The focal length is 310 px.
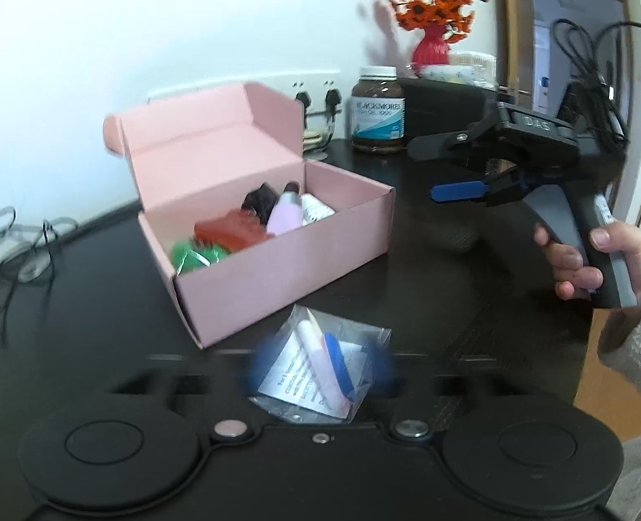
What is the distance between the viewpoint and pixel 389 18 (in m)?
0.633

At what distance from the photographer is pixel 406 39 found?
70.3 cm

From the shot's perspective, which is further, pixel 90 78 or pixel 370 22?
pixel 370 22

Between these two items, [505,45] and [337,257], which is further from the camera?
[505,45]

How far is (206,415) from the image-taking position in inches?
2.50

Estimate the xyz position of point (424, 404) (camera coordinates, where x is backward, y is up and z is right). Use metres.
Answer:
(-0.068, -0.036, 0.026)

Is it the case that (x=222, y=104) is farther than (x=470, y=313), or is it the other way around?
(x=222, y=104)

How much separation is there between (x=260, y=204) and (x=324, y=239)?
101 mm

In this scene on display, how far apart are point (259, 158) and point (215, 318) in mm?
186

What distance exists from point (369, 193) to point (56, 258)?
386 millimetres

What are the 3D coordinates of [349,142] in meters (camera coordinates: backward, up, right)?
(-0.625, 0.251, 0.061)

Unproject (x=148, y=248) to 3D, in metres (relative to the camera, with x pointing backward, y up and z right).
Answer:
(-0.295, 0.014, -0.184)

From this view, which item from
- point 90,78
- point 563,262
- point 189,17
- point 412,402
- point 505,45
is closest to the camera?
point 412,402

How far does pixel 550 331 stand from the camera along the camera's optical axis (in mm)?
173

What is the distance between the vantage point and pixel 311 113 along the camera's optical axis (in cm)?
61.0

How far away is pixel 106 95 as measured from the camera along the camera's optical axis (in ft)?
1.113

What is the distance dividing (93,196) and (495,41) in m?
1.718

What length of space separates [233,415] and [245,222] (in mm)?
208

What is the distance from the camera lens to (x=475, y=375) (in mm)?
77

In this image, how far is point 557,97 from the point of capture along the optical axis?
3076mm

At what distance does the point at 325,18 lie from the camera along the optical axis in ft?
1.734

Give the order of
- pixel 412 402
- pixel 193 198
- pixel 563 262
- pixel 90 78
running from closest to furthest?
pixel 412 402 → pixel 563 262 → pixel 193 198 → pixel 90 78

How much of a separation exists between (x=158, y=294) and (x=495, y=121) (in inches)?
10.79
